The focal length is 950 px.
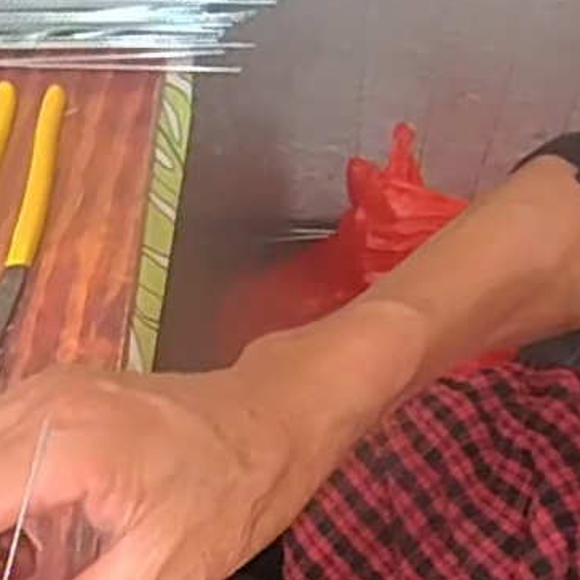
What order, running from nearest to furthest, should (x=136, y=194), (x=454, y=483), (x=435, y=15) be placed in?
(x=136, y=194), (x=454, y=483), (x=435, y=15)

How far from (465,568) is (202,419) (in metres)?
0.299

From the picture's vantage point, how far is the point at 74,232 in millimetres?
485

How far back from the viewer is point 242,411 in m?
0.275

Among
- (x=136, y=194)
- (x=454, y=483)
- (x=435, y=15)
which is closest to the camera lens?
(x=136, y=194)

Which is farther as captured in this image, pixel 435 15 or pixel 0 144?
pixel 435 15

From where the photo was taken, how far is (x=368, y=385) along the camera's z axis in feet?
0.971

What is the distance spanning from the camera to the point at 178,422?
25.9cm

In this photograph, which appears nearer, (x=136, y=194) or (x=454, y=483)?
(x=136, y=194)

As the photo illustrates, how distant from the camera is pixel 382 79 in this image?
41.25 inches

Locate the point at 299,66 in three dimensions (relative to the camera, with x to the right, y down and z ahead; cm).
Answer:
(1.0, -24.5, 103.8)

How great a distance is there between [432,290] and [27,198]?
251mm

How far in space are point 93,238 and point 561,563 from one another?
280 millimetres

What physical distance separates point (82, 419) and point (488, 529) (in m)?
0.338

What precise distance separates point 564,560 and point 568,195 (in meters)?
0.196

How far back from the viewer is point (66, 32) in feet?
1.755

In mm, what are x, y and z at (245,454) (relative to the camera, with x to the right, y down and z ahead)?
(-13, 46, 266)

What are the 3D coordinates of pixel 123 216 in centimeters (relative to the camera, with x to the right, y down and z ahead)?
(-8.5, -3.8, 48.6)

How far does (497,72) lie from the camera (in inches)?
40.28

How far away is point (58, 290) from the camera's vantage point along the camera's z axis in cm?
47.1

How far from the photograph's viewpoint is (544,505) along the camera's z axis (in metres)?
0.477

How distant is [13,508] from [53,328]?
23.5 centimetres
